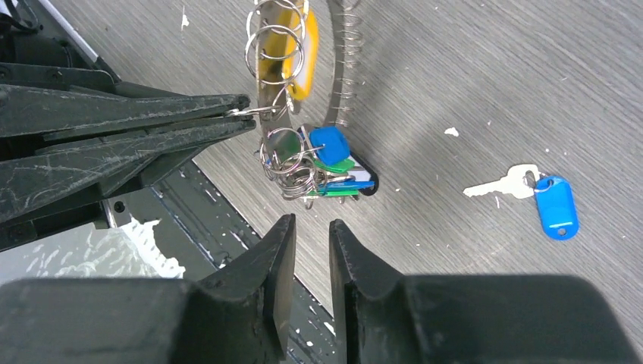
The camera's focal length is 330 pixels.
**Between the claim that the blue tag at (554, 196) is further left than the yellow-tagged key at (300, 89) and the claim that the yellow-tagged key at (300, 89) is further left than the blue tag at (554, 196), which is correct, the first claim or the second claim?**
the second claim

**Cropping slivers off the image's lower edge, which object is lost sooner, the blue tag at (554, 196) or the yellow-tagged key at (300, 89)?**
the blue tag

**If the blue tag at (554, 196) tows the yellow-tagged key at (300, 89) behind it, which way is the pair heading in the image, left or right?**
right

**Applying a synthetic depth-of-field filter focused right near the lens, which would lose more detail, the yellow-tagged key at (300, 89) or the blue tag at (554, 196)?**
the blue tag

